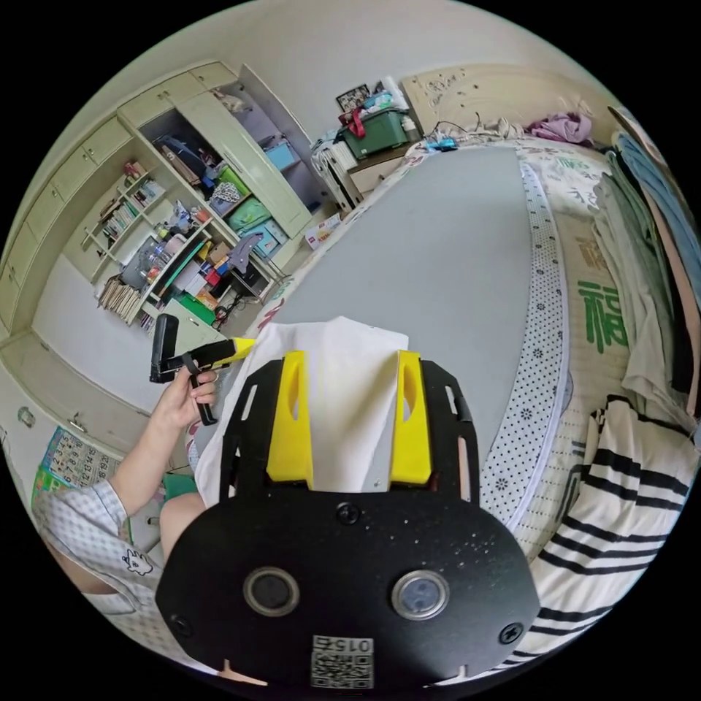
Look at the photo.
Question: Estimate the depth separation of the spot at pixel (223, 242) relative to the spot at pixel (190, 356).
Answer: approximately 161.8 cm

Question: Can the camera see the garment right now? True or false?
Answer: true

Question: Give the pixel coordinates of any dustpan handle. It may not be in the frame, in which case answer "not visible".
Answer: not visible

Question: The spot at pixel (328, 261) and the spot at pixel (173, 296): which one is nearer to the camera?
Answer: the spot at pixel (328, 261)

